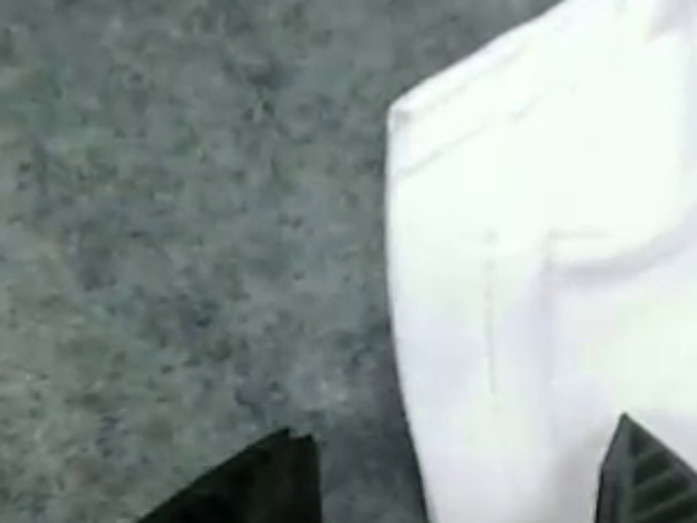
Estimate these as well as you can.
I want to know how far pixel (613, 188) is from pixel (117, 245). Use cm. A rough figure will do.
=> 6 centimetres.
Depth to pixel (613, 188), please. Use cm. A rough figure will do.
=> 12 centimetres.
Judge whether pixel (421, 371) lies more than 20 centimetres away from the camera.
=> No.
